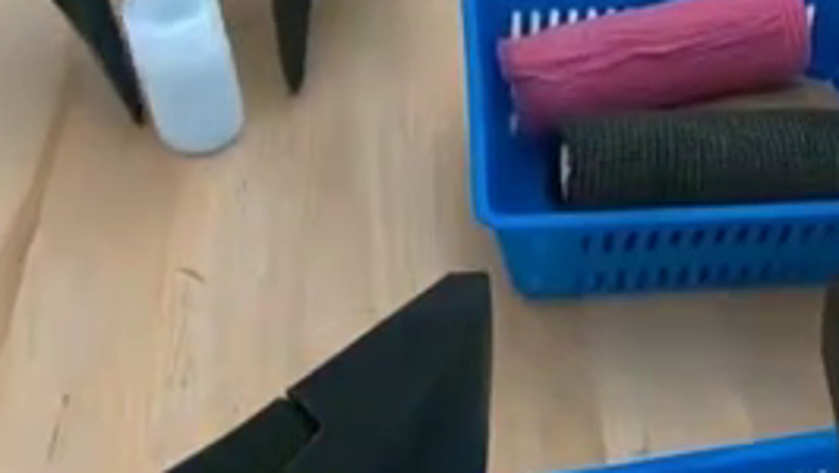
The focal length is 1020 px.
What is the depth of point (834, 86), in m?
0.382
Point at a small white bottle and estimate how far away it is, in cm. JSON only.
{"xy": [178, 36], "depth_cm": 36.0}
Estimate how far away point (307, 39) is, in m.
0.432
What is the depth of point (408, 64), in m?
0.424
